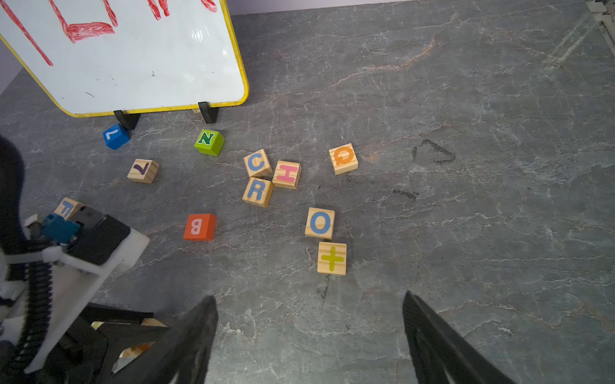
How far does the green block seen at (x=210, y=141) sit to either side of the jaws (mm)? 141 mm left
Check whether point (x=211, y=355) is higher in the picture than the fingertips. no
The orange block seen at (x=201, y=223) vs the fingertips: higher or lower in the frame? higher
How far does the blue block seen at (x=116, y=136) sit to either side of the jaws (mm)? 309 mm left
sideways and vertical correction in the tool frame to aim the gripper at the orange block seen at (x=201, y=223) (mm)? 132 mm left, 66 mm down
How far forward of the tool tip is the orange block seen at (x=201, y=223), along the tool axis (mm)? 153 mm
